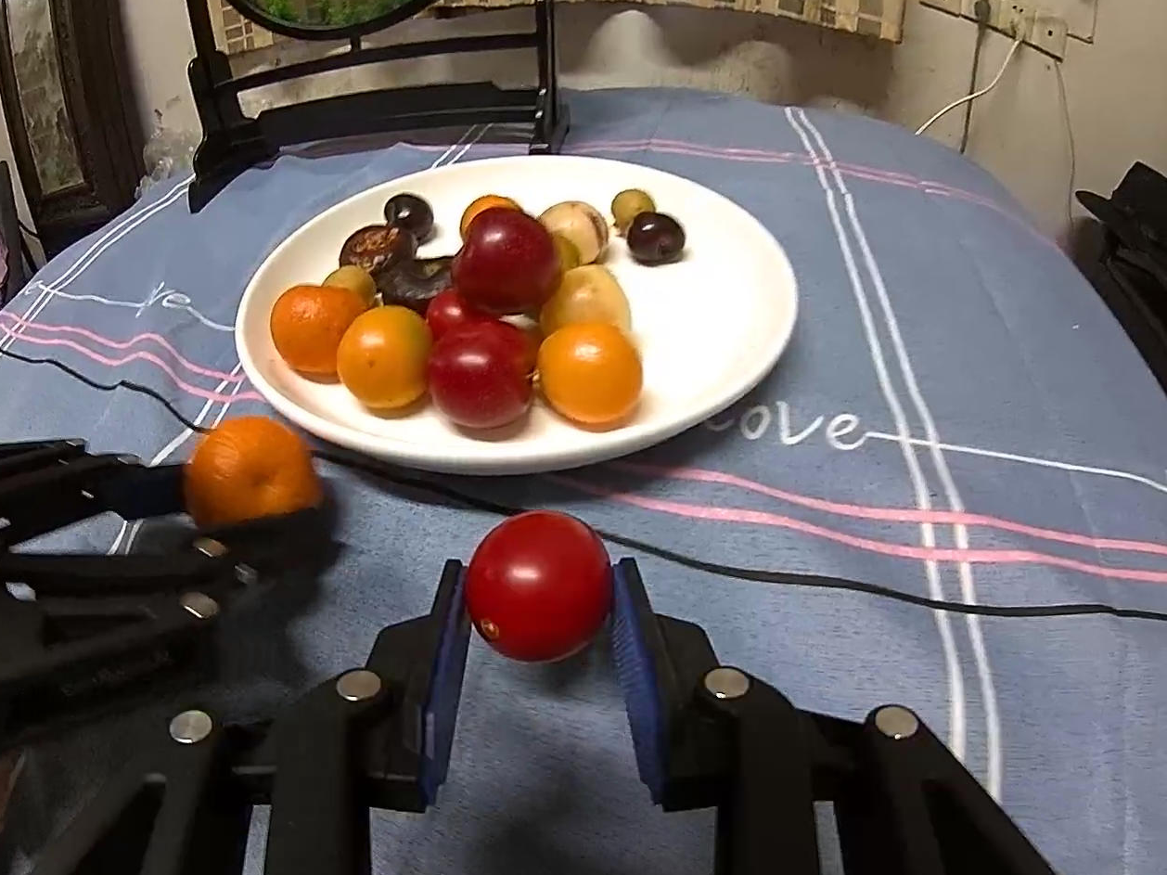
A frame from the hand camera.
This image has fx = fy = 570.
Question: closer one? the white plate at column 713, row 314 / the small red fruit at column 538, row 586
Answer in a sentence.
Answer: From the camera's viewpoint, the closer of the white plate at column 713, row 314 and the small red fruit at column 538, row 586 is the small red fruit.

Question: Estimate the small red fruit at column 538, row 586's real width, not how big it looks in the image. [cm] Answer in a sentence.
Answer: The real-world width of the small red fruit at column 538, row 586 is close to 3.1 cm.

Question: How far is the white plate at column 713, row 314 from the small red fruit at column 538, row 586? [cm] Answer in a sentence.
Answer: A string stretched from the white plate at column 713, row 314 to the small red fruit at column 538, row 586 would measure 18.0 cm.

